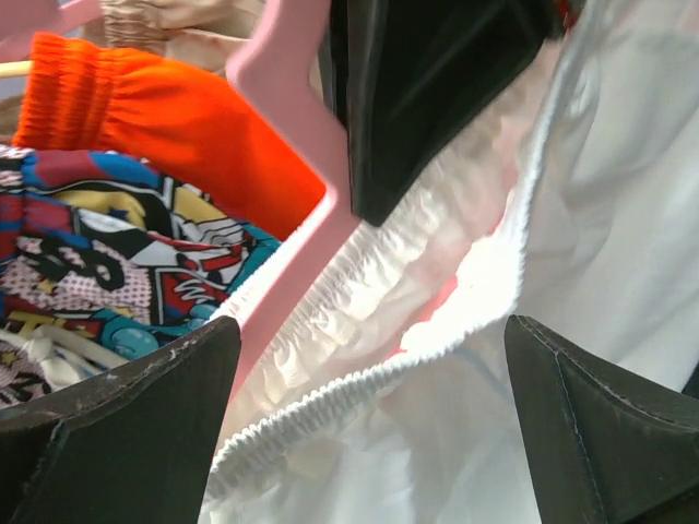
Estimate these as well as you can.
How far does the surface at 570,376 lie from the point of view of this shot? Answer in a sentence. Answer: The photo places the surface at 570,376 at a depth of 0.093m.
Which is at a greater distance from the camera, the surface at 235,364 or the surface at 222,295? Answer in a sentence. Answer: When the surface at 235,364 and the surface at 222,295 are compared by camera distance, the farther is the surface at 222,295.
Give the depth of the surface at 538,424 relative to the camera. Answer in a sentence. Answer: From where the picture was taken, the surface at 538,424 is about 0.113m away.
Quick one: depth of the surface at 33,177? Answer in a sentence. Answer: Along the camera's viewing axis, the surface at 33,177 is 0.291m out.
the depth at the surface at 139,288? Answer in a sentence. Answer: The camera is separated from the surface at 139,288 by 0.355m.
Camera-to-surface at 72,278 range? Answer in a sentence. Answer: Seen from the camera, the surface at 72,278 lies at a depth of 0.358m.
